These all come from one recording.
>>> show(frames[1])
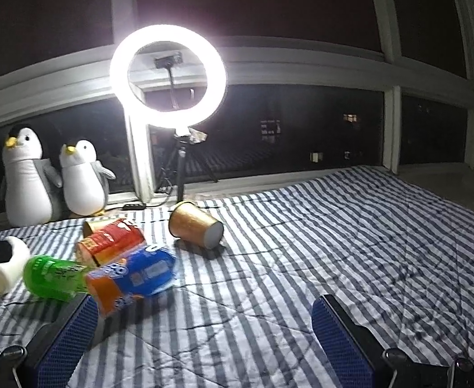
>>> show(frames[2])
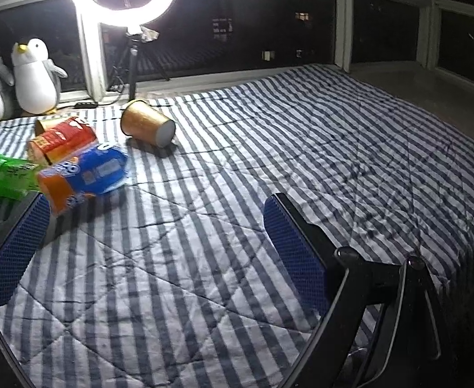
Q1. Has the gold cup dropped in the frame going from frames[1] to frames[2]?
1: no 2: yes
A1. 1

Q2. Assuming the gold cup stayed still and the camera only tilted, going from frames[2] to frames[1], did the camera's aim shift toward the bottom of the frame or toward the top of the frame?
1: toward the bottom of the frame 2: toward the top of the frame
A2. 2

